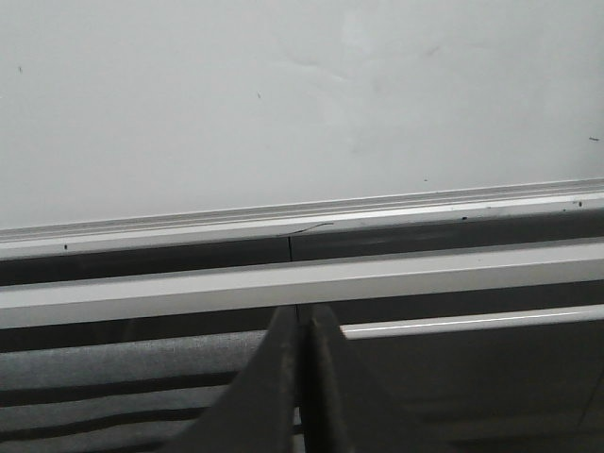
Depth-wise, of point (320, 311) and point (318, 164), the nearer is point (320, 311).
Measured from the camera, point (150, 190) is 241mm away.
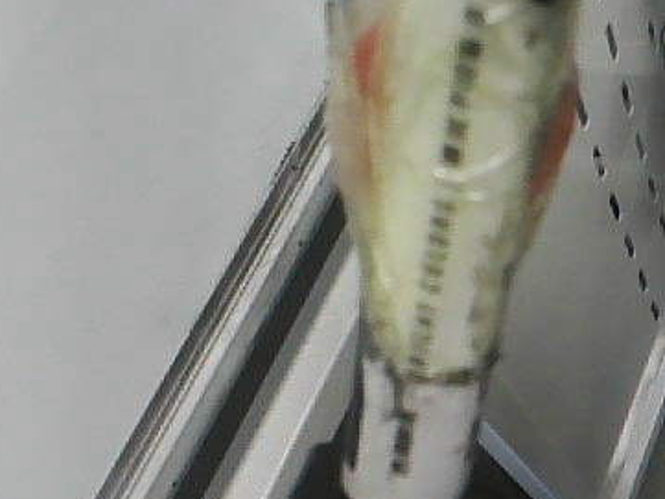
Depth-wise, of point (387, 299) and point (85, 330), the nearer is point (387, 299).
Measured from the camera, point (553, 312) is 427mm away.
